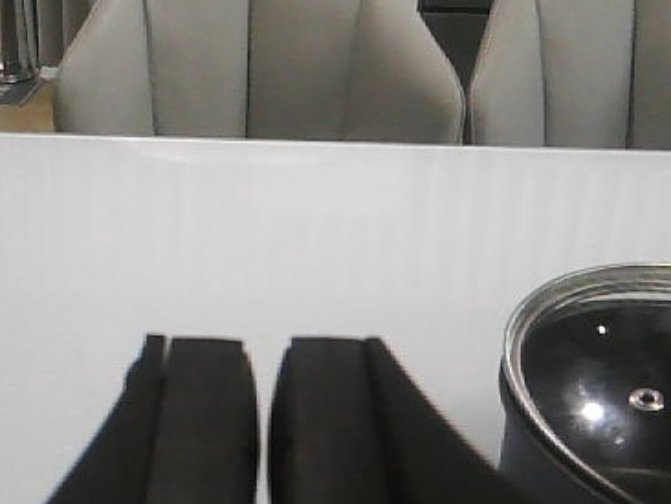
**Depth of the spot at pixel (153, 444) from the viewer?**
88 mm

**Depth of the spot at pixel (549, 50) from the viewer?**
1163 mm

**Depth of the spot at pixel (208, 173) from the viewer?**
784 mm

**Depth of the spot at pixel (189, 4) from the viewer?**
1100 mm

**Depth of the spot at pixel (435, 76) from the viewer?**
1078 mm

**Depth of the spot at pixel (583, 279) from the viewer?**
400 mm

